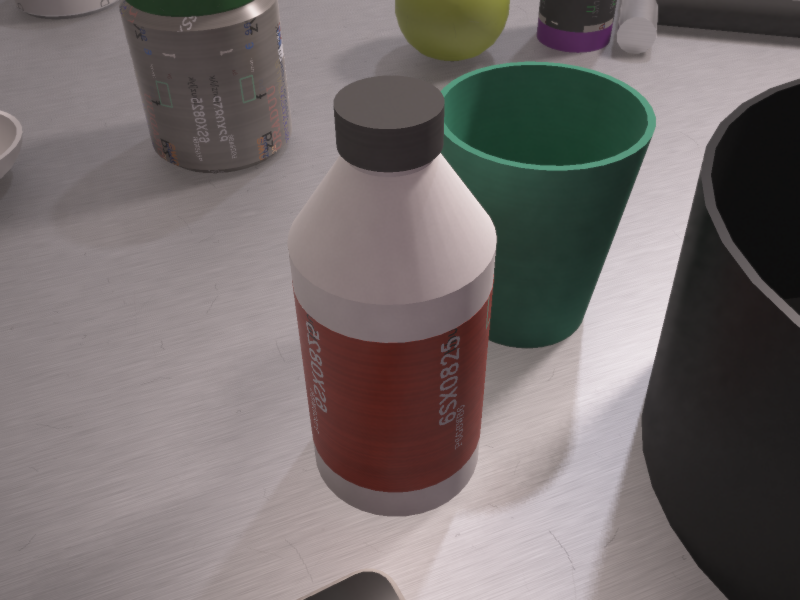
- What width must the gripper clear to close on the bottle at (393, 304)?
(A) 0.4 in
(B) 2.4 in
(C) 1.3 in
(D) 0.7 in
- B
- From where this photo was taken, how far away is the bottle at (393, 304)?
(A) 8.8 in
(B) 5.1 in
- A
